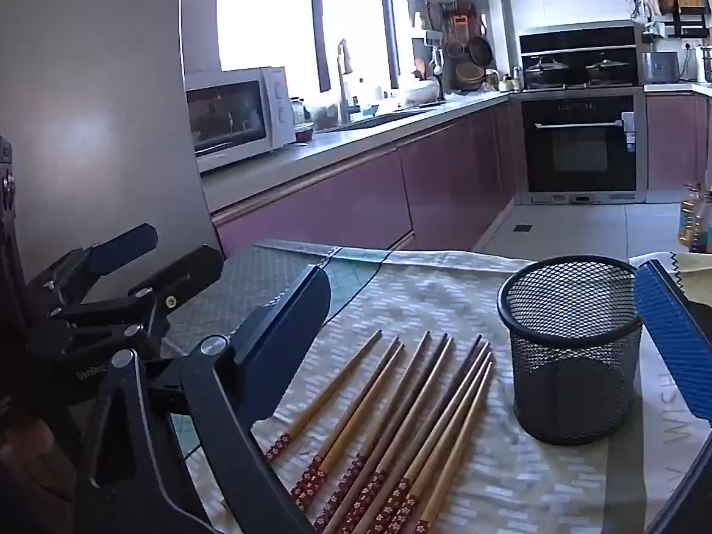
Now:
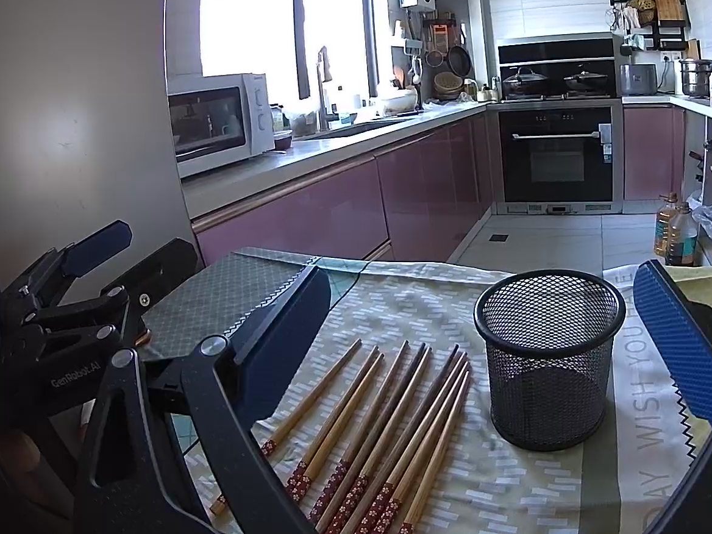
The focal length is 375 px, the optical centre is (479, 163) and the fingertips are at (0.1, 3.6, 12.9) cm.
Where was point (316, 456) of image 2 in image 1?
[332, 450]
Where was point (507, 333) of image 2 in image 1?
[531, 322]
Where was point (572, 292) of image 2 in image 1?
[598, 279]
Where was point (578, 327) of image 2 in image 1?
[605, 315]
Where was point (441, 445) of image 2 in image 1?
[461, 439]
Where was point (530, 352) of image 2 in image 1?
[555, 342]
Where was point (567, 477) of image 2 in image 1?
[591, 473]
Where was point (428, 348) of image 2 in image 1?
[450, 339]
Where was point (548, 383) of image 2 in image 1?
[573, 374]
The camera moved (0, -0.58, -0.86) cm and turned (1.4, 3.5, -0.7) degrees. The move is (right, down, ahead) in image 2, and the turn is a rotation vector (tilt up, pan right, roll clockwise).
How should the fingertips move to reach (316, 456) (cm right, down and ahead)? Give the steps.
Same point in image 1: (332, 450)
Lens distortion: too large to triangulate
Depth by eye ~ 17.7 cm
Right of the camera ~ -11.0 cm
Down from the camera ~ 19.8 cm
Offset = (right, down, depth) - fingertips = (-11.0, 19.8, 17.7) - (0.1, 3.6, 12.9) = (-11.1, 16.2, 4.8) cm
Is that point where the fingertips would close? no
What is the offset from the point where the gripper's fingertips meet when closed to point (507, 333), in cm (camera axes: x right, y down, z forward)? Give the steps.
Same point in image 1: (531, 322)
Lens distortion: small
With the camera's turn undone = (531, 322) rotated by (-1.4, -3.5, 0.7) degrees = (506, 332)
Parallax in x = 506 - 507 = -1 px, too small to triangulate
Depth by eye ~ 22.7 cm
Right of the camera ~ 1.8 cm
Down from the camera ~ 11.0 cm
Offset = (right, down, depth) - fingertips = (1.8, 11.0, 22.7) - (0.1, 3.6, 12.9) = (1.7, 7.4, 9.8) cm
Is that point where the fingertips would close? no
